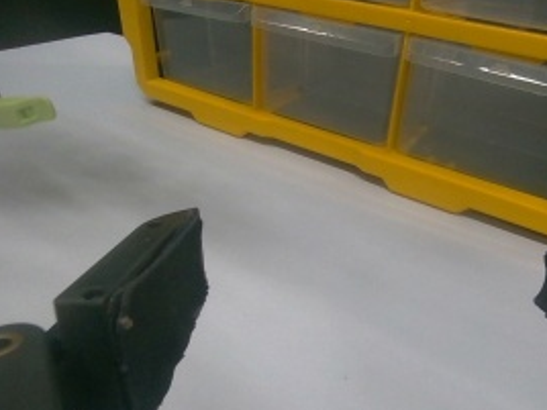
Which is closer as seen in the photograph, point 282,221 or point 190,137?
point 282,221

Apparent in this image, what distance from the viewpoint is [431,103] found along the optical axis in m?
0.276

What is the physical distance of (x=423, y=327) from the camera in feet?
0.679

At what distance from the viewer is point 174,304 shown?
87 mm

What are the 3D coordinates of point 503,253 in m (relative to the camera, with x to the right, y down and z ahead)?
(0.139, 0.030, 0.253)

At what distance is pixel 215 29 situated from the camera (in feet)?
1.183

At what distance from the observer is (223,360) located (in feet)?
0.639

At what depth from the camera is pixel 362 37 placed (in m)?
0.280

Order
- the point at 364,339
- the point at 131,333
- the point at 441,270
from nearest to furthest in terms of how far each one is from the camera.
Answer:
the point at 131,333, the point at 364,339, the point at 441,270

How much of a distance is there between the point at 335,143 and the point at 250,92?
3.53 inches

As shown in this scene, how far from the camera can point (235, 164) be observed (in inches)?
13.52

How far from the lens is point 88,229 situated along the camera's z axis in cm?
27.4

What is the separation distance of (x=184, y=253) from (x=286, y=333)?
12.8cm

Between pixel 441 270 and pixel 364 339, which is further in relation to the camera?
pixel 441 270

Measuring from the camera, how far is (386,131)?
12.00 inches

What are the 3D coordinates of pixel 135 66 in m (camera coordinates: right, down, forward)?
(-0.124, -0.127, 0.426)

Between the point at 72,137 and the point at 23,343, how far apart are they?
338 millimetres

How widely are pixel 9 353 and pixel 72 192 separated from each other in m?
0.260

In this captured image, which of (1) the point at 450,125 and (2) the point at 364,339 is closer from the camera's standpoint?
(2) the point at 364,339

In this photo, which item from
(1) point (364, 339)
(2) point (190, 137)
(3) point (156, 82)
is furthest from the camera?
(3) point (156, 82)

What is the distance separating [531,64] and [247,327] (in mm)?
205

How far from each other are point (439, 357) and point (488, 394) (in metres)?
0.025

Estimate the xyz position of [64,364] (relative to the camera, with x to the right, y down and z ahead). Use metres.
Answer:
(-0.031, 0.024, 0.071)
